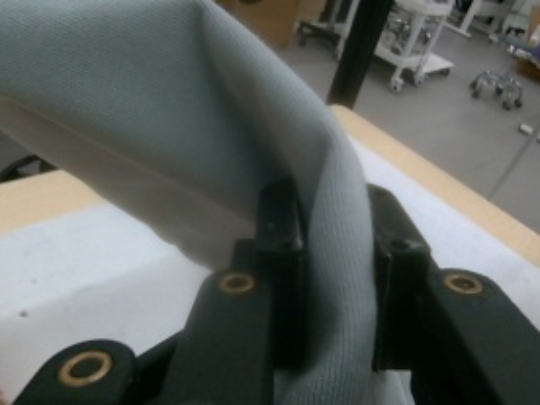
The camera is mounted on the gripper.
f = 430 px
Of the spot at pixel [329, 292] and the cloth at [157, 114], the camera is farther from the cloth at [157, 114].
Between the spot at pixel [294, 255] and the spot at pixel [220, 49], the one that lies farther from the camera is the spot at pixel [220, 49].
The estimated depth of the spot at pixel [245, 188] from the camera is 4 in.
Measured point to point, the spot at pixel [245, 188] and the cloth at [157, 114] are 1 in apart.
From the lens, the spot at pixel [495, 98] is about 126 in away.
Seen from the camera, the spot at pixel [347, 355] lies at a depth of 3 in.
